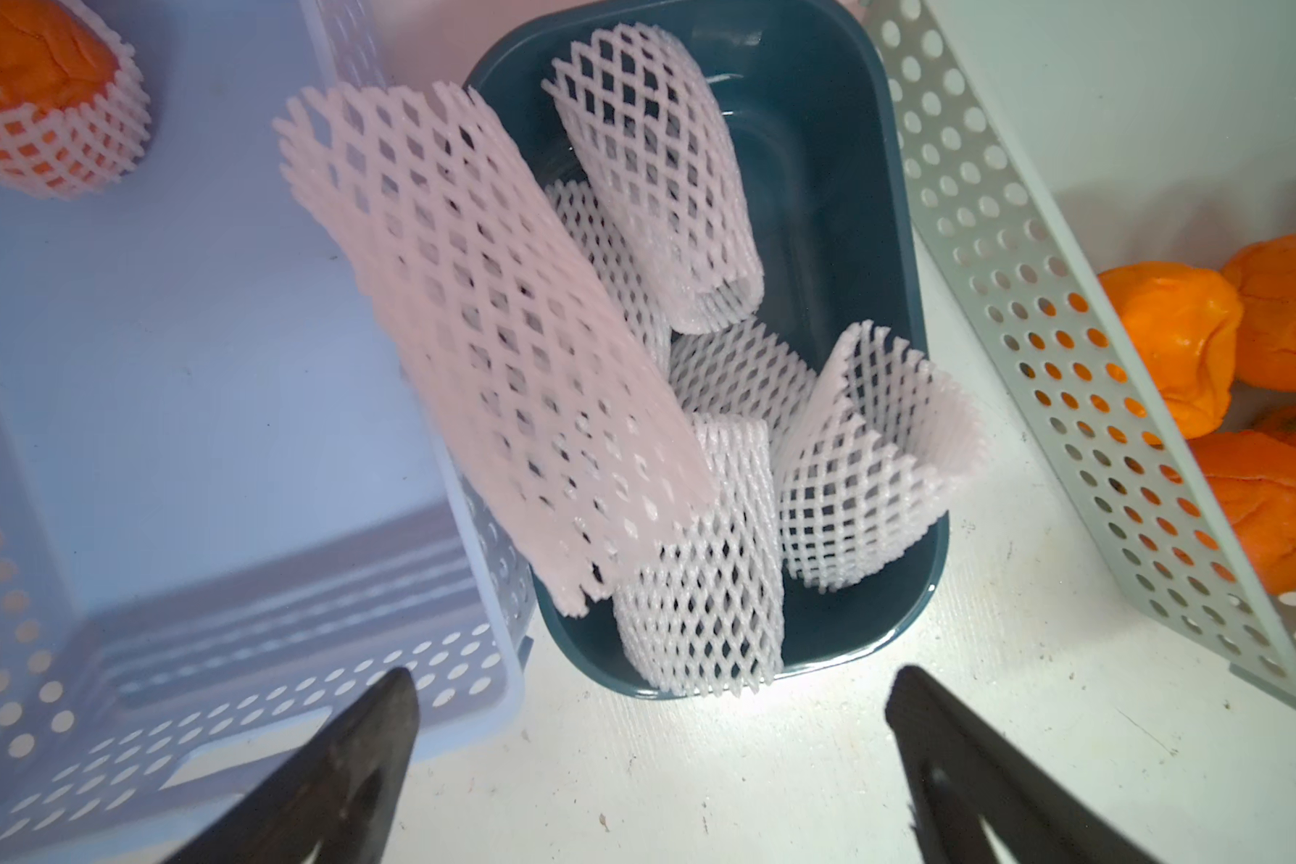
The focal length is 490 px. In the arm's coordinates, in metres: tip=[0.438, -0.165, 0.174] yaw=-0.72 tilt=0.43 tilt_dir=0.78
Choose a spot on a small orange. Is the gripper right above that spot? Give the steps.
Small orange: pixel (1175, 304)
Spot straight below the gripper: (648, 571)
Gap right in the image ≈ 0.210 m
Gap up in the image ≈ 0.088 m
Image right, in the arm's axes = (cos(yaw), sin(yaw)) = (cos(-0.72), sin(-0.72)) = (0.752, -0.659)
Image up, in the arm's axes = (-sin(yaw), cos(yaw)) = (0.659, 0.752)
Move = gap right × image right + gap up × image up = 0.210 × (0.752, -0.659) + 0.088 × (0.659, 0.752) = (0.216, -0.072) m
Target = tip + move = (0.438, -0.165) + (0.216, -0.072) = (0.654, -0.237) m
Length of the move = √(0.216² + (-0.072)²) = 0.228 m
Lined up (within 0.02 m)? 0.228 ≥ 0.02, so no
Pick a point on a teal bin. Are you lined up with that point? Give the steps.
Teal bin: pixel (783, 53)
Spot straight below the gripper: (648, 571)
Gap right in the image ≈ 0.056 m
Gap up in the image ≈ 0.185 m
Image right, in the arm's axes = (cos(yaw), sin(yaw)) = (cos(-0.72), sin(-0.72)) = (0.752, -0.659)
Image up, in the arm's axes = (-sin(yaw), cos(yaw)) = (0.659, 0.752)
Move = gap right × image right + gap up × image up = 0.056 × (0.752, -0.659) + 0.185 × (0.659, 0.752) = (0.164, 0.102) m
Target = tip + move = (0.438, -0.165) + (0.164, 0.102) = (0.602, -0.063) m
Length of the move = √(0.164² + 0.102²) = 0.193 m
Lined up (within 0.02 m)? 0.193 ≥ 0.02, so no
